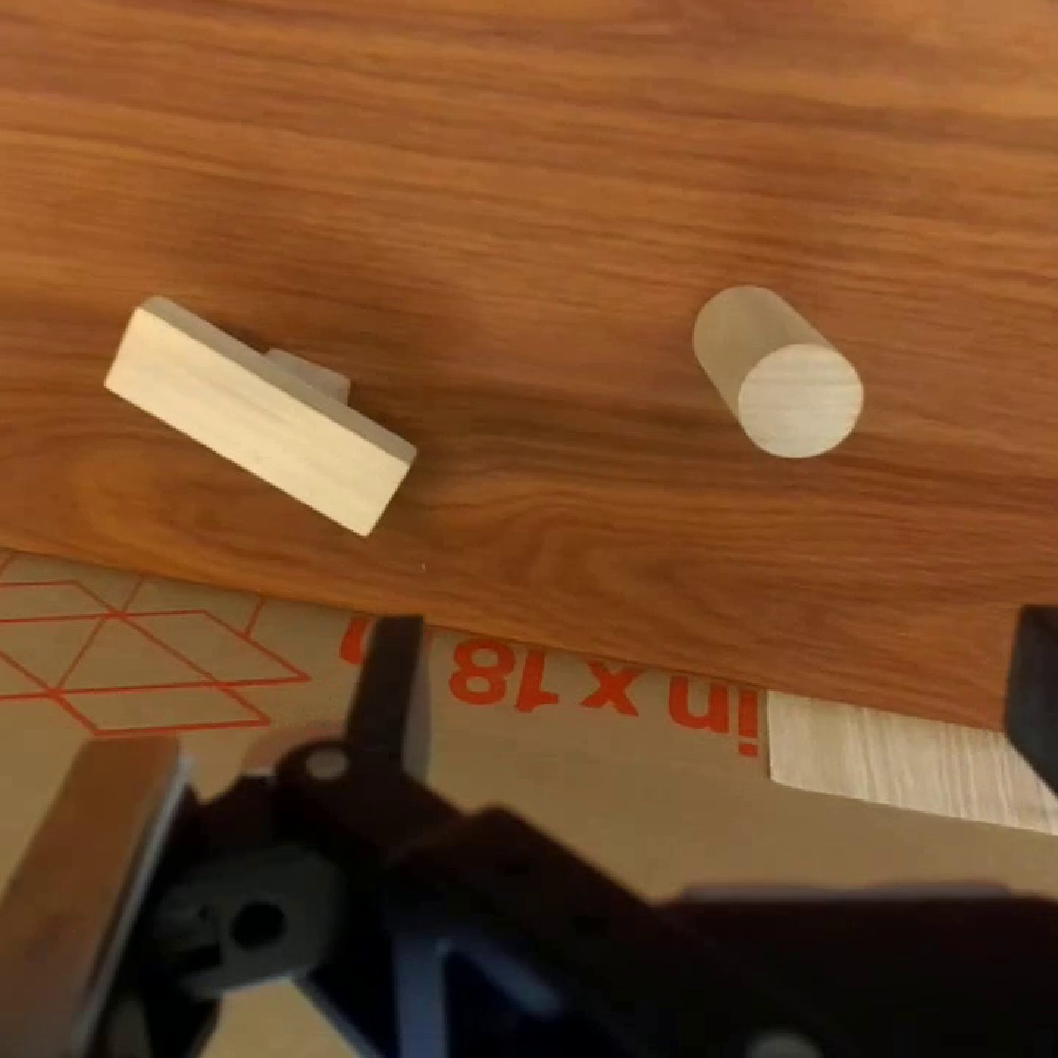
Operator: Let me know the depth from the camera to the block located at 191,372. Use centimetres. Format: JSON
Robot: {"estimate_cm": 31.4}
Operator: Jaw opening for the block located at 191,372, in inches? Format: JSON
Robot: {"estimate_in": 1.3}
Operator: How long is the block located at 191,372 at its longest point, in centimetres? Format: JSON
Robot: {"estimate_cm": 9.0}
